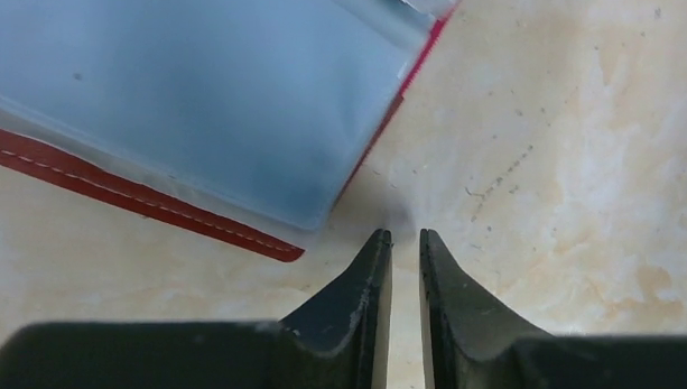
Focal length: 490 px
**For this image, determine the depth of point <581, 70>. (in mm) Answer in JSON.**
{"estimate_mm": 152}

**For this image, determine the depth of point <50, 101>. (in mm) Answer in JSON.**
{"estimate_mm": 107}

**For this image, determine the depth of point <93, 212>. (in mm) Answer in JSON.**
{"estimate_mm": 126}

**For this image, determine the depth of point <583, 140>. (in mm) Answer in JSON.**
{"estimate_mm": 164}

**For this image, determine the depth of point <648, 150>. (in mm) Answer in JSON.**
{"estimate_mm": 176}

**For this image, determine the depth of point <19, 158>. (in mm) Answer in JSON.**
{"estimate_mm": 115}

